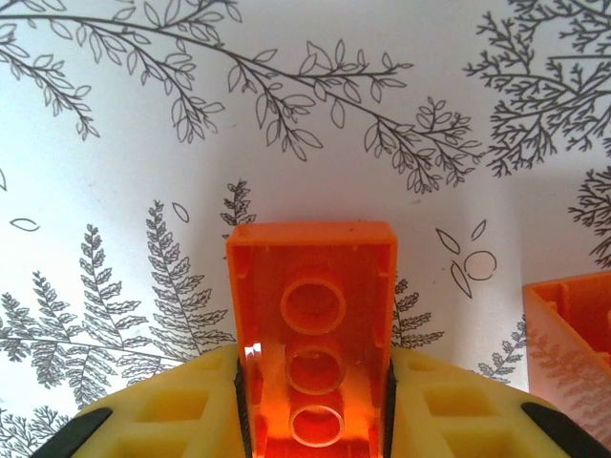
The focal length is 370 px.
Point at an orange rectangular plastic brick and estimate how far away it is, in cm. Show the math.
Location: (313, 277)
Endpoints: (236, 340), (390, 339)
Size in pixels = √((390 − 236)² + (340 − 339)²) = 154 px
True size ≈ 3.1 cm
Depth = focal length × true size ÷ size in pixels = 370 × 3.1 ÷ 154 = 7.4 cm
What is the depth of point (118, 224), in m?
0.086
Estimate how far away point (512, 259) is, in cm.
8.2
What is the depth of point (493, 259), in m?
0.082
